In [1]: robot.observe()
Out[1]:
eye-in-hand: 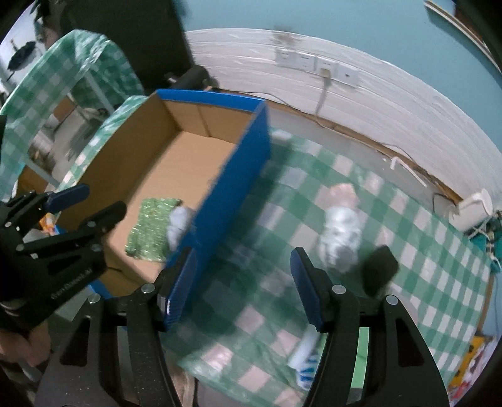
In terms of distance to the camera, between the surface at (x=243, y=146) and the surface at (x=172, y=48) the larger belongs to the surface at (x=172, y=48).
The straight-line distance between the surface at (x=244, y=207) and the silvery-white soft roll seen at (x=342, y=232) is 14.2 cm.
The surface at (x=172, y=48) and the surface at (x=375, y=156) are 109.8 cm apart.
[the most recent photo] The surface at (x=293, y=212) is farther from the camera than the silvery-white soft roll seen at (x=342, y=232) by 5.0 cm.
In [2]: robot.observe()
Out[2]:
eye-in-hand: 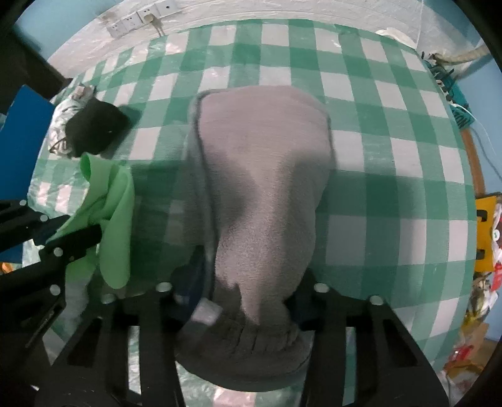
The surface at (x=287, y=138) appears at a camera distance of 11.1 cm.
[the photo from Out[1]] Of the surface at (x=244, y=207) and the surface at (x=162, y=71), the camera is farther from the surface at (x=162, y=71).
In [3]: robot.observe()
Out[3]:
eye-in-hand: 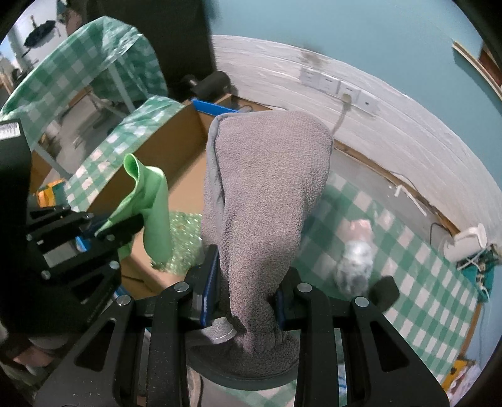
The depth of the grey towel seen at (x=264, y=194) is 10.9 cm.
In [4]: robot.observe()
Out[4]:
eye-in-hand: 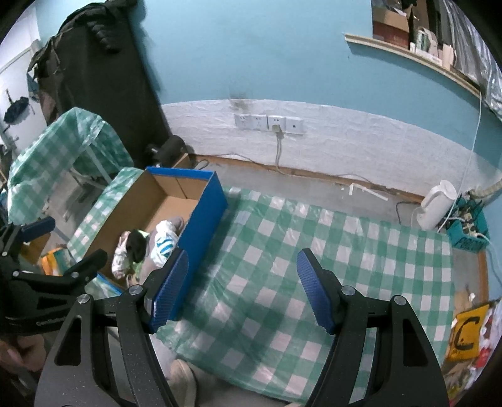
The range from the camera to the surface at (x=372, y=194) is 85.5 cm.
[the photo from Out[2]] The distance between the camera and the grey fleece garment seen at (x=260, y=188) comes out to 10.2 cm.
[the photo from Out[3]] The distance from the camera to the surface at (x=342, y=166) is 79.5 cm.
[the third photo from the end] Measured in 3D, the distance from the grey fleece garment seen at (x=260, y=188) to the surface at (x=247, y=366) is 9.3 cm.
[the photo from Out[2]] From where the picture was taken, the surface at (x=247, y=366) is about 6.9 cm away.
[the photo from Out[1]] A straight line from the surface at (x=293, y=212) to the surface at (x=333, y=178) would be 8.8 cm long.
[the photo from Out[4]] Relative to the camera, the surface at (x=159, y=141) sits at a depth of 110.6 cm.
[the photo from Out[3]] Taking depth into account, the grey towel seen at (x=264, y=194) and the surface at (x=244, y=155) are 4.3 cm apart.
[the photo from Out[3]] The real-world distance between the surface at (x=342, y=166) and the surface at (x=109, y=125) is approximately 150.9 cm.
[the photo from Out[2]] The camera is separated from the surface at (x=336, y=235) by 12.2 cm.
